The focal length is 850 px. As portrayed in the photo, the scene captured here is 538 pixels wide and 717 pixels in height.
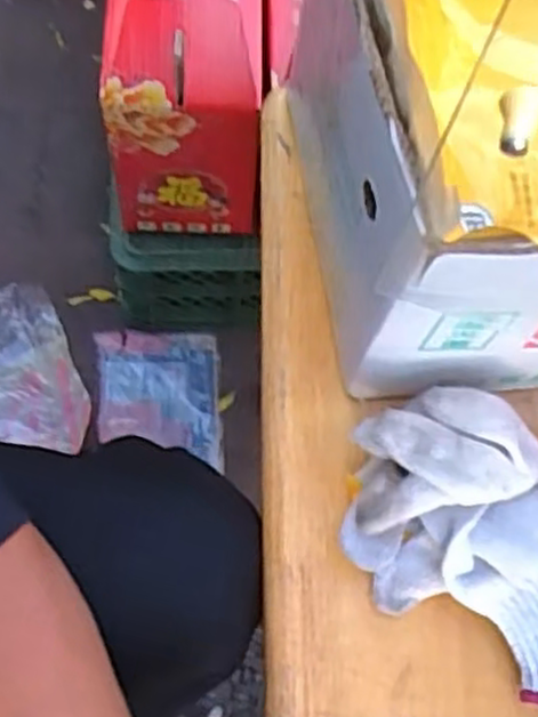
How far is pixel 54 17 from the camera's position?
1263 mm

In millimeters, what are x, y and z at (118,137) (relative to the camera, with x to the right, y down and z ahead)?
(-137, -201, 753)

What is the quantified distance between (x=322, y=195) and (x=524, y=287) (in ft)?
0.718

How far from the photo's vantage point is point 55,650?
0.409 meters

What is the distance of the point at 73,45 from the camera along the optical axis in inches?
49.45

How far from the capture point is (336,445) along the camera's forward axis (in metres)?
0.503

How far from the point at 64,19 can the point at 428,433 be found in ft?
3.522

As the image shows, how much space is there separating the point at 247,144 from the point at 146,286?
0.940ft

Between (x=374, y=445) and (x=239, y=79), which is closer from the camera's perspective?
(x=374, y=445)

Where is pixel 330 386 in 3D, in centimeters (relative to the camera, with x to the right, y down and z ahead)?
(3.6, 1.6, 51.2)

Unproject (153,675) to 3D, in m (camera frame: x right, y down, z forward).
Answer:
(-0.064, 0.175, 0.478)

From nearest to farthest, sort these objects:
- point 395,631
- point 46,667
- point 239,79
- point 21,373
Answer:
point 46,667 < point 395,631 < point 239,79 < point 21,373

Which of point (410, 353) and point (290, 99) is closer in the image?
point (410, 353)

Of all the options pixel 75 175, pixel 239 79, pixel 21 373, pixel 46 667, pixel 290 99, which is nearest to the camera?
pixel 46 667

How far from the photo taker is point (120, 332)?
1.087m

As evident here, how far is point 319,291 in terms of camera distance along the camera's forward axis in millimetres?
529

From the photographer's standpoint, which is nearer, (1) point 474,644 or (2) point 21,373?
(1) point 474,644

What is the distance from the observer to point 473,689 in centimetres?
46.7

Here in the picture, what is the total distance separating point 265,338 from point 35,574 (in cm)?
19.9

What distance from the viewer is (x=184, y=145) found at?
764mm

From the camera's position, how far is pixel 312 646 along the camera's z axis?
0.469 metres

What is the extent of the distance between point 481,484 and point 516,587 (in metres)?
0.070

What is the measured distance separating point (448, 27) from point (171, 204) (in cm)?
49.3
